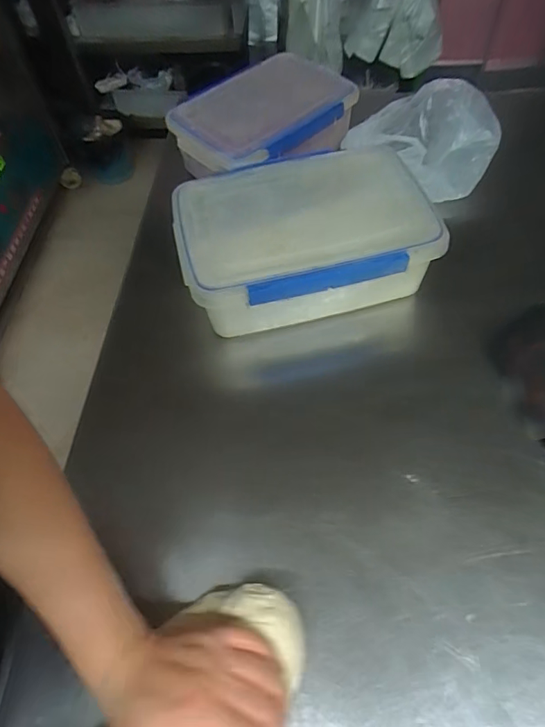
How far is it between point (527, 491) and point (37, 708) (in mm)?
496

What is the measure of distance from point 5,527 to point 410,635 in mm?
343

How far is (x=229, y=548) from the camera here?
46.3 centimetres

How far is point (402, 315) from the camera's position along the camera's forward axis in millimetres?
620

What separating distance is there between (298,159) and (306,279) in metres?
0.205

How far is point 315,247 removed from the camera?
54.2 cm

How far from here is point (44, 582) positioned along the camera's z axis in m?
0.321

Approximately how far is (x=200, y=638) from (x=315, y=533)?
0.160 metres

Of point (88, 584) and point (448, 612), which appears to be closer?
point (88, 584)

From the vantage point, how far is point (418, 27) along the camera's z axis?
1496 mm

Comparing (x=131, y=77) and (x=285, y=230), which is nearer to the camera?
(x=285, y=230)

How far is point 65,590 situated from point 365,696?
0.851 ft

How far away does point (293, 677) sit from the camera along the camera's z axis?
34.2cm

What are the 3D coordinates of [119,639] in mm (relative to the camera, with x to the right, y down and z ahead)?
(-110, 198, 334)

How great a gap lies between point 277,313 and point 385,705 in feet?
1.308

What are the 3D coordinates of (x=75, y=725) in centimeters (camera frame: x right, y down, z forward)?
(-16.5, 30.3, 39.0)

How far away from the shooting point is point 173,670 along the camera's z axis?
0.318 meters

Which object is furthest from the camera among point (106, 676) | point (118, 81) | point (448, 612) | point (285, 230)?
point (118, 81)

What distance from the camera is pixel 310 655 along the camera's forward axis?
0.405 metres

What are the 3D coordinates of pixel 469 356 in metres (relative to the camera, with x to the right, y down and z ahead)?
(0.237, -0.009, 0.559)

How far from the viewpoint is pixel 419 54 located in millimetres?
1587

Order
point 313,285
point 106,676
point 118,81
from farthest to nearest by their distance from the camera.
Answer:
point 118,81, point 313,285, point 106,676

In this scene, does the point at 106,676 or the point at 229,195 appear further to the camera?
the point at 229,195
